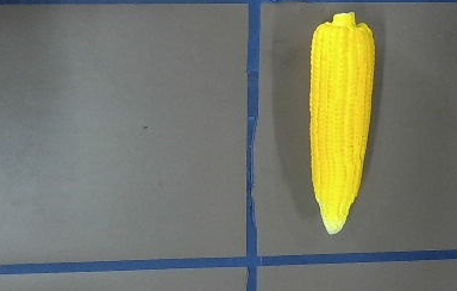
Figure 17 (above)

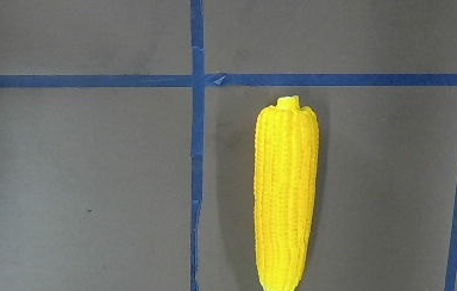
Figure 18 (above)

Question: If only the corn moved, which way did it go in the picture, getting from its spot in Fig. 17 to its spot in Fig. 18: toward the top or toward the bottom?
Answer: toward the bottom

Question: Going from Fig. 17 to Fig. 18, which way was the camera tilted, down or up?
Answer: up

